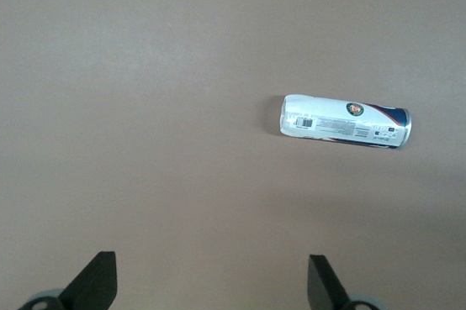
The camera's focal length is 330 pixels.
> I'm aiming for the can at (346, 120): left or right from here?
Right.
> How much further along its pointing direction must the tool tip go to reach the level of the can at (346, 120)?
15.5 in.
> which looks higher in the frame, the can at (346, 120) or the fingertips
The can at (346, 120).
